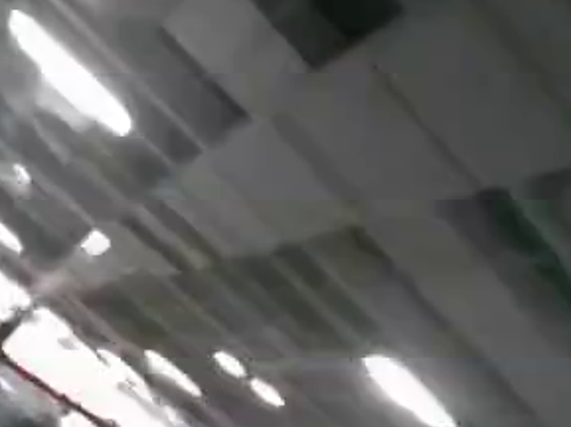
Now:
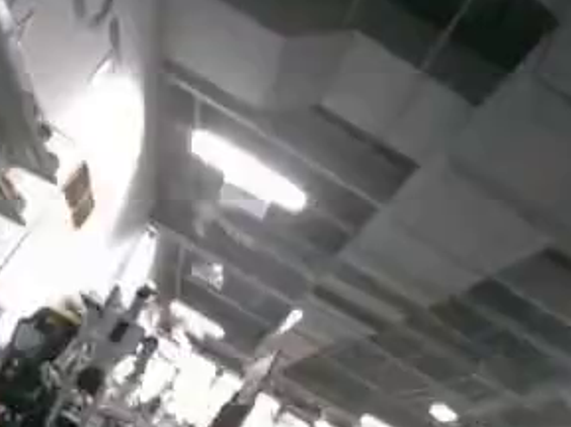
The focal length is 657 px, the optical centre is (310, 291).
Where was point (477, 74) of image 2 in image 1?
[319, 39]
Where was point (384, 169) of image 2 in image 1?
[214, 110]
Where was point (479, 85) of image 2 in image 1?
[318, 50]
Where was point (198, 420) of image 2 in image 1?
out of view
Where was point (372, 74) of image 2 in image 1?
[221, 10]
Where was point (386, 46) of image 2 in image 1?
out of view
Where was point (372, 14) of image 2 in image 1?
out of view
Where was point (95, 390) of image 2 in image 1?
out of view
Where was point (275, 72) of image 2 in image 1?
out of view
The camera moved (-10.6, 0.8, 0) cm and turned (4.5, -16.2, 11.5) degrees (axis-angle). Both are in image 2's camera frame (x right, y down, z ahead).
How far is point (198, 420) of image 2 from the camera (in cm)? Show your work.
In image 1: out of view, so can't triangulate
Depth ≈ 977.4 cm
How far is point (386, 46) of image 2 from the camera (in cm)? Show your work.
In image 1: out of view, so can't triangulate
Depth ≈ 467.8 cm
